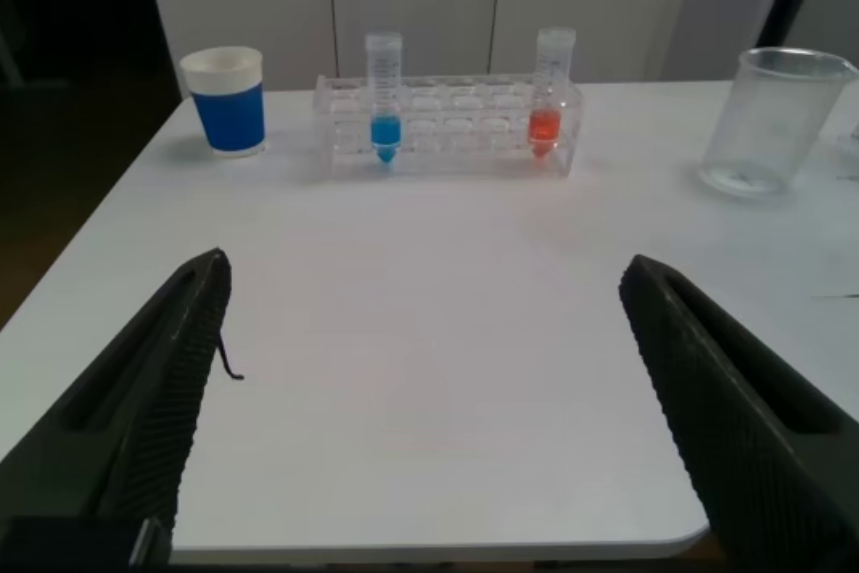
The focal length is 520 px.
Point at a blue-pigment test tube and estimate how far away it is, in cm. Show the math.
Location: (383, 42)
Endpoints: (383, 32), (383, 161)
Apparent span = 161 - 32 = 129 px
True span ≈ 10.9 cm
Distance = focal length * true span / apparent span = 520 * 10.9 / 129 = 43.9 cm
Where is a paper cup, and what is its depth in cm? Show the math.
Location: (234, 127)
Endpoints: (220, 47), (225, 155)
Apparent span = sqrt((225 - 220)^2 + (155 - 47)^2) = 108 px
True span ≈ 10.7 cm
Distance = focal length * true span / apparent span = 520 * 10.7 / 108 = 51.5 cm
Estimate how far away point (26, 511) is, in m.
0.061
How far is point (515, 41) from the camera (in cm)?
128.0
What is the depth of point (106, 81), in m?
2.907
